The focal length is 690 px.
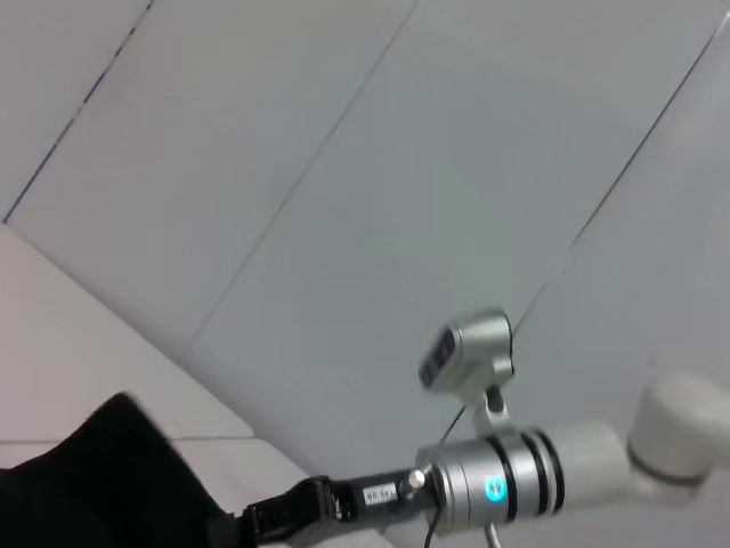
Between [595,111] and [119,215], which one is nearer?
[595,111]

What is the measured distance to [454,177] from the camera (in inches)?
36.41

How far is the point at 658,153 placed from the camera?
33.81 inches

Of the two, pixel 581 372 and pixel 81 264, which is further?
pixel 81 264

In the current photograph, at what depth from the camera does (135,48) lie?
1.08 meters

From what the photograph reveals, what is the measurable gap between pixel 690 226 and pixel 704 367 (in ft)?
0.55

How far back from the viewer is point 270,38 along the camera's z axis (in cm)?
102.9

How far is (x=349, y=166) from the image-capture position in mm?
969

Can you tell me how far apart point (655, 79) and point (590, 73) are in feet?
0.25

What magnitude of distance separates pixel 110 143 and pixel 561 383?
0.74 meters

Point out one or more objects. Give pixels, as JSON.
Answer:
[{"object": "shirt", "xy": [103, 481]}]

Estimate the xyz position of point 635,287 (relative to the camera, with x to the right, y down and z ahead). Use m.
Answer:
(0.336, 0.010, 0.843)

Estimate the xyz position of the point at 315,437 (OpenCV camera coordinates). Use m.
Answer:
(-0.055, 0.211, 0.922)

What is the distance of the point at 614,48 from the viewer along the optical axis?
2.919ft

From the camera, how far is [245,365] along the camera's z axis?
969 mm

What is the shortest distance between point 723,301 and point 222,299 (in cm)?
64.3

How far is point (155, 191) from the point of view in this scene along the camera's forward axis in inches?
41.15
